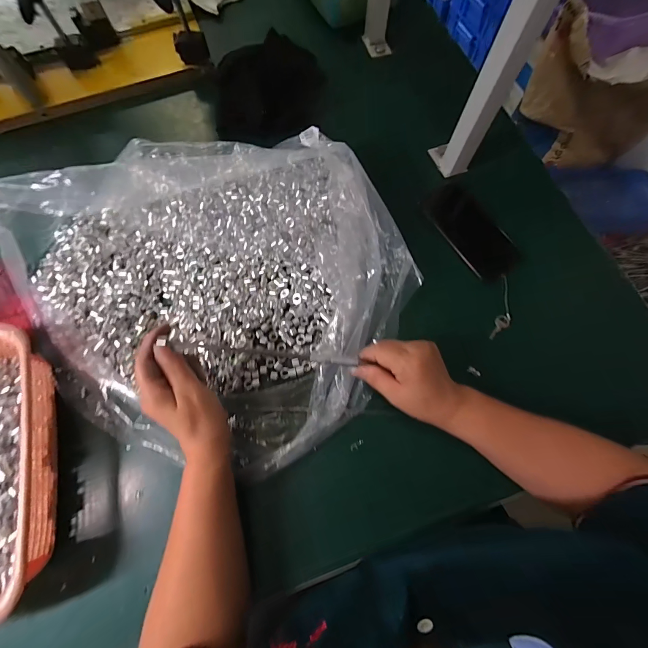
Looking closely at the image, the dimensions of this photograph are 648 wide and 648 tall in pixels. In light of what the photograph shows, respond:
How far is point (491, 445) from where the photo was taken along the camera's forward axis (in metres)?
0.366

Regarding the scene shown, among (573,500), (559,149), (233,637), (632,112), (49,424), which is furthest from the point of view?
(559,149)

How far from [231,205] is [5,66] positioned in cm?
40.7

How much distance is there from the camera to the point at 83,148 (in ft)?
1.998

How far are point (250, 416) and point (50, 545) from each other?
241 mm

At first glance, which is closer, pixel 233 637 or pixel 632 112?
pixel 233 637

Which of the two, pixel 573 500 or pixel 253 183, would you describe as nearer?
pixel 573 500

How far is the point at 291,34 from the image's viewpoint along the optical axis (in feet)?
1.968

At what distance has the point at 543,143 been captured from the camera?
1.213 meters

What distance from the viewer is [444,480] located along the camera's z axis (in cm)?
39.1

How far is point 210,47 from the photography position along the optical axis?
1.962 ft

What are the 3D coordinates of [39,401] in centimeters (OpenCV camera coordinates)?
(-32.2, 8.8, 36.9)

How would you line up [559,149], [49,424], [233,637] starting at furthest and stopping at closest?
[559,149] > [49,424] > [233,637]

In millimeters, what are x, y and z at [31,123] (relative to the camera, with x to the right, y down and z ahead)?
(-497, -341, 554)

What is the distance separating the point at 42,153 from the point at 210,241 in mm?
415

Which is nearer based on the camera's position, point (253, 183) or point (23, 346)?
point (23, 346)

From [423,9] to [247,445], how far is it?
0.811 meters

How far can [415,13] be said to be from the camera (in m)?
0.610

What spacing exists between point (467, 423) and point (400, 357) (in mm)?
105

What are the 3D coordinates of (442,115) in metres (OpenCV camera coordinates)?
(0.219, -0.385, 0.602)

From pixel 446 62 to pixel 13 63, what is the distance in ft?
2.345

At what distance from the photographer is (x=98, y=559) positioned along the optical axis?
0.360 metres

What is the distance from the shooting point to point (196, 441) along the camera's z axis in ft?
1.032
